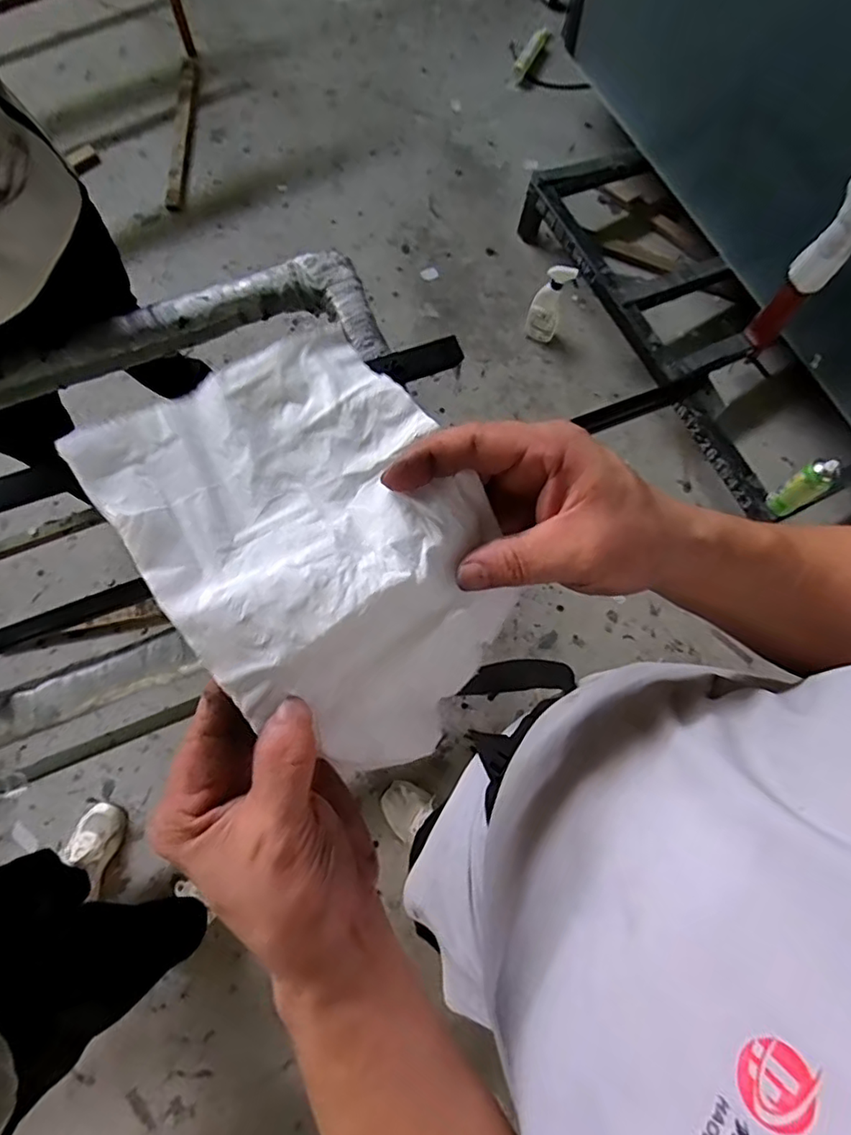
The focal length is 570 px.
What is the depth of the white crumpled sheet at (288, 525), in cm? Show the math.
Edge pixels: (202, 383), (438, 743)
Physical size ≈ 22.4 cm
Apparent size = √((438 − 202)² + (743 − 383)²) = 430 px
Depth = focal length × physical size ÷ apparent size = 570 × 22.4 ÷ 430 = 29.7 cm
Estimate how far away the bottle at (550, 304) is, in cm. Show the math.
Edge pixels: (563, 264), (534, 342)
Physical size ≈ 23.2 cm
Apparent size = √((563 − 534)² + (342 − 264)²) = 83 px
Depth = focal length × physical size ÷ apparent size = 570 × 23.2 ÷ 83 = 159.3 cm
